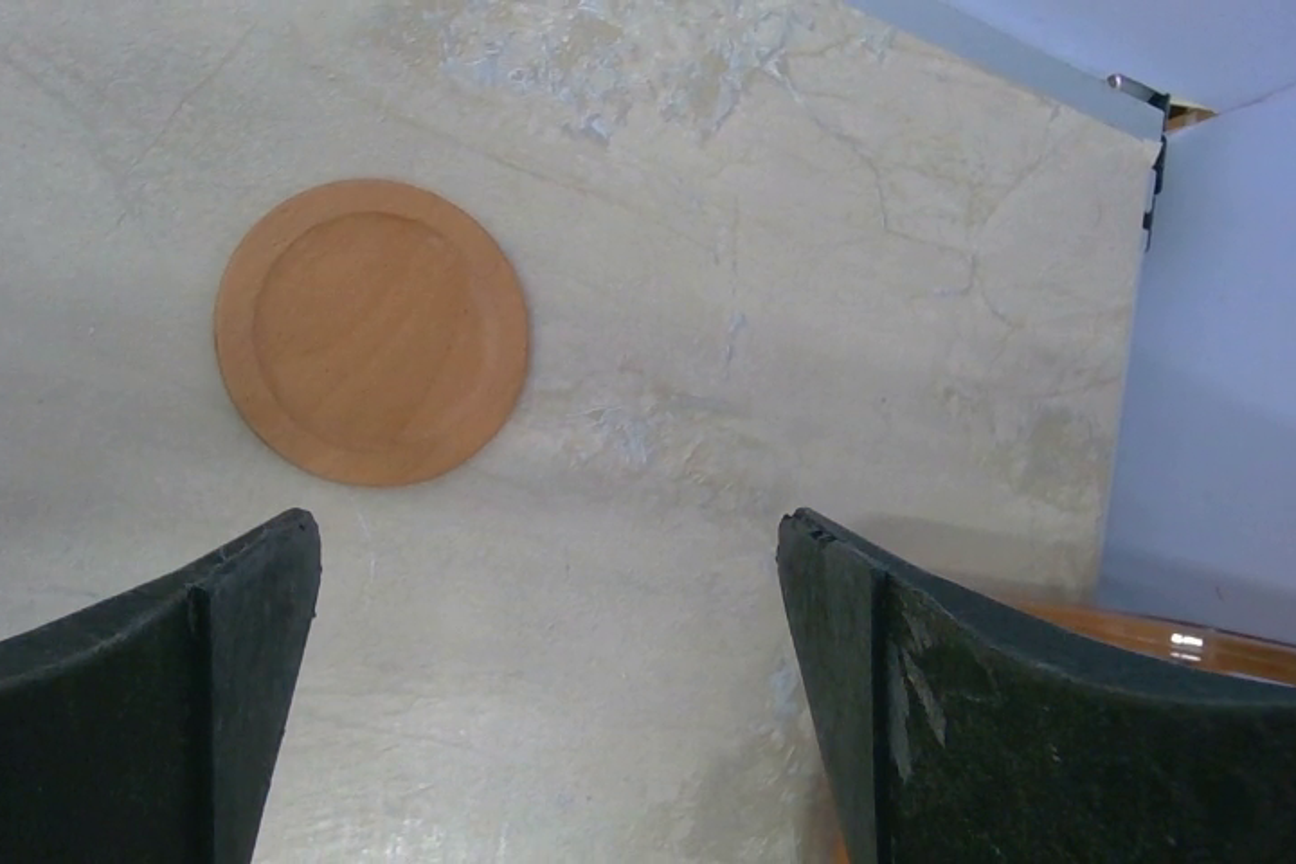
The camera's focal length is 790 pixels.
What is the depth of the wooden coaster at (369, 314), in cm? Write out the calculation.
Real size ≈ 9.0 cm
Edge pixels: (215, 333), (528, 333)
Size in the image = 528 - 215 = 313 px
Distance from the camera = focal length × real size / size in the image = 790 × 9.0 / 313 = 22.7 cm
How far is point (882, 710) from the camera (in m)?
0.103
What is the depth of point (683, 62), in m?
0.268
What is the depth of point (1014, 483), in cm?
32.2
